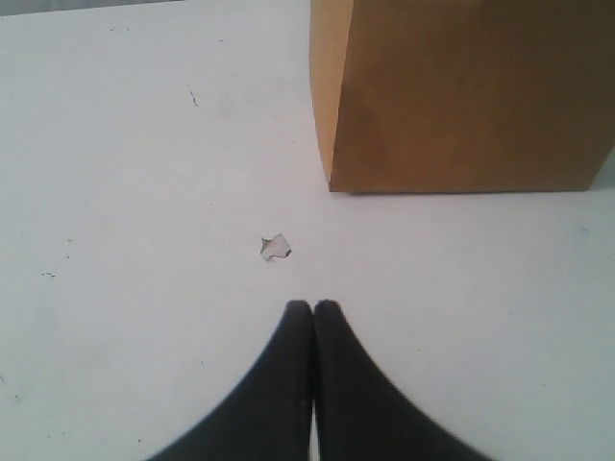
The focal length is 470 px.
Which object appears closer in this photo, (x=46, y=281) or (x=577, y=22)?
(x=577, y=22)

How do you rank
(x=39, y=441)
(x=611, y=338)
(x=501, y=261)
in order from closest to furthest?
(x=39, y=441) < (x=611, y=338) < (x=501, y=261)

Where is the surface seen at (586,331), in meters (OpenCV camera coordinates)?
(0.171, 0.074, 0.290)

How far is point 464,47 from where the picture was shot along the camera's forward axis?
27.6 centimetres

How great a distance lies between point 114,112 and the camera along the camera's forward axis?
1.571ft

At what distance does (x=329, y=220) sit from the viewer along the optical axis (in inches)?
14.22

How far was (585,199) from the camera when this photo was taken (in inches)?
15.12

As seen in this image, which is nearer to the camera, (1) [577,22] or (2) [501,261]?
(1) [577,22]

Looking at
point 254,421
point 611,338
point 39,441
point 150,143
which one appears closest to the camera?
point 254,421

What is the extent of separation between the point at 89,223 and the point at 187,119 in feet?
0.52

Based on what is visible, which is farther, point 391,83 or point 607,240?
point 607,240

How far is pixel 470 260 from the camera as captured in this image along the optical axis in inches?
13.08

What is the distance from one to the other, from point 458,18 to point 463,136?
0.295ft

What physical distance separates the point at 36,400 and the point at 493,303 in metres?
0.27

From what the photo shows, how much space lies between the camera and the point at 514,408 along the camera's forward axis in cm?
25.3

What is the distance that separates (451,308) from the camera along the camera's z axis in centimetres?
30.1

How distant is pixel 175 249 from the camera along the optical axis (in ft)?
1.10

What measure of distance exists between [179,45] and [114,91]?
13.7 centimetres

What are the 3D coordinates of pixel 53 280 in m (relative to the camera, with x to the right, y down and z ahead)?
(-0.166, 0.047, 0.314)

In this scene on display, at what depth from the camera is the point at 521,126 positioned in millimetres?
326

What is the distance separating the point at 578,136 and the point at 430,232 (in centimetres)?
12.1

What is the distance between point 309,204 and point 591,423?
22.5cm

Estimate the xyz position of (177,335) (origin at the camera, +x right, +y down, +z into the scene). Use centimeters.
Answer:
(-7.7, 7.5, 28.3)
